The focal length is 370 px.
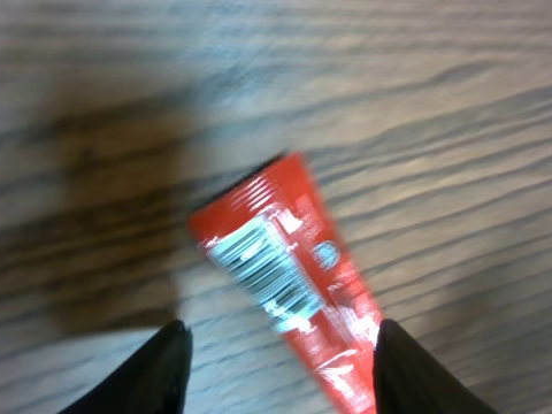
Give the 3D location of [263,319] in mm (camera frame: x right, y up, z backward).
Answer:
(-4, -34, -112)

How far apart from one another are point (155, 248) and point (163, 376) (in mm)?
35

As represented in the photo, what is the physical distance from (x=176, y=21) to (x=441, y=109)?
0.268ft

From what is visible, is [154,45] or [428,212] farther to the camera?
[428,212]

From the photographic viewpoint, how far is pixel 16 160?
0.084m

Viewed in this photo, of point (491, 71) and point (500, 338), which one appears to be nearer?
point (491, 71)

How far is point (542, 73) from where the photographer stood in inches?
4.99

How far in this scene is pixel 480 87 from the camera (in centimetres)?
12.0

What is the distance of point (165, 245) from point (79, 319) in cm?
2.8

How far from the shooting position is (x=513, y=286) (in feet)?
0.476

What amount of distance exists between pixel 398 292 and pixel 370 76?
71 millimetres

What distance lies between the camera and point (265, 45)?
9.6cm

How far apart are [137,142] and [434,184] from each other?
0.300 ft

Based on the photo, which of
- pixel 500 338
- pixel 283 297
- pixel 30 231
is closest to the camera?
pixel 30 231

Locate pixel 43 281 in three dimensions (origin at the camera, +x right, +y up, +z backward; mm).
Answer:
(-57, -18, -91)

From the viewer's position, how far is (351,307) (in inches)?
4.65

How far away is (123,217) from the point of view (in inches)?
3.68

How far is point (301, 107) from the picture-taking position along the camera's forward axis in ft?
0.335

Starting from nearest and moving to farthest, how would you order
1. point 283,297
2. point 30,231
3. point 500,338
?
point 30,231 → point 283,297 → point 500,338

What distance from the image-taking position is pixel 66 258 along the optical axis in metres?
0.091

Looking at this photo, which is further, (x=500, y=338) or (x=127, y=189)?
(x=500, y=338)

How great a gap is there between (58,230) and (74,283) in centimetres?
1.4

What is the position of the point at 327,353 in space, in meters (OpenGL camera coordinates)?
(0.016, -0.047, -0.119)
